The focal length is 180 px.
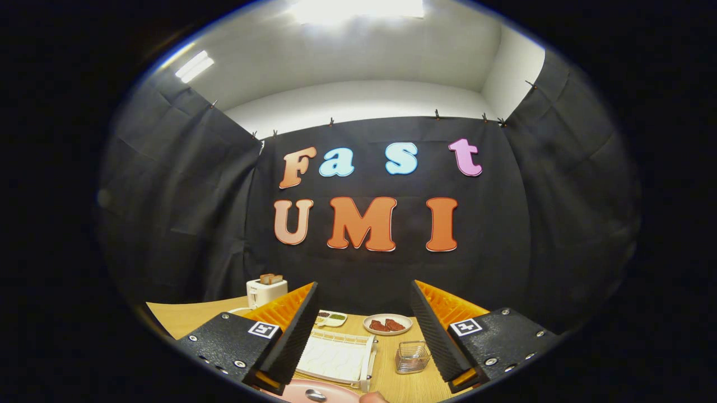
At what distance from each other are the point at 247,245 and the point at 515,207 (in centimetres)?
163.1

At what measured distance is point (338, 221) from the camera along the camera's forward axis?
93.8 centimetres

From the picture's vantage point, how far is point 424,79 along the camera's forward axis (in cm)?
147.2

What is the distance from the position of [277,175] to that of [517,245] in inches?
60.66

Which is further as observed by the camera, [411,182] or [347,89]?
[347,89]

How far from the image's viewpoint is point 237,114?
1845 millimetres

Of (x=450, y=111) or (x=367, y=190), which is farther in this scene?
(x=450, y=111)

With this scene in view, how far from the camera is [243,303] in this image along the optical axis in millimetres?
608

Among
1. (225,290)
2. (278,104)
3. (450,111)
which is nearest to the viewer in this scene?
(225,290)

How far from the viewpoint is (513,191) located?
2.448 ft

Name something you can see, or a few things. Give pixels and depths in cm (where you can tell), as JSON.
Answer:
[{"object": "plate", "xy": [338, 393]}, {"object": "counter", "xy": [179, 316]}, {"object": "basket", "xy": [411, 358]}, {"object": "toaster", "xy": [266, 291], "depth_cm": 58.3}, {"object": "rack", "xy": [336, 358]}]

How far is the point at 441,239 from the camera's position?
0.79m

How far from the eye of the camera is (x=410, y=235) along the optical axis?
2.734 ft

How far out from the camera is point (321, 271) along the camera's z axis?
88.1 centimetres

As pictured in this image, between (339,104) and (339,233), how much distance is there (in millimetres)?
1374

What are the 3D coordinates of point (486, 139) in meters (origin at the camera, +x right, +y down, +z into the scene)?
(0.766, -0.490, 0.874)

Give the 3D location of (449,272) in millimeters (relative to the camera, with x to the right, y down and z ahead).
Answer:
(400, 341, 738)

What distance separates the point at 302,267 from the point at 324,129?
42.46 inches
